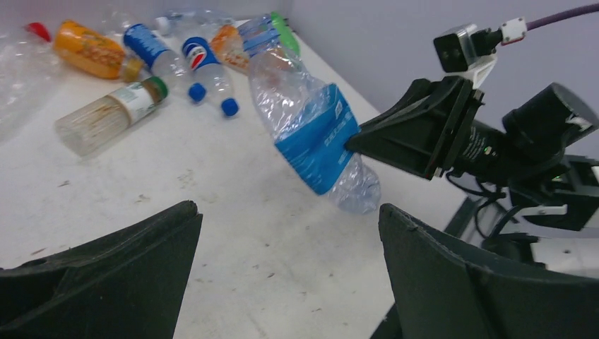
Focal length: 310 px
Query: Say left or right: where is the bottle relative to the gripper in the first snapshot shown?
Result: left
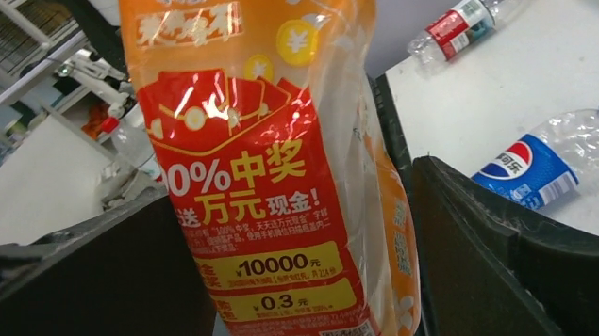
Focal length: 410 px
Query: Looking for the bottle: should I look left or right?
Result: right
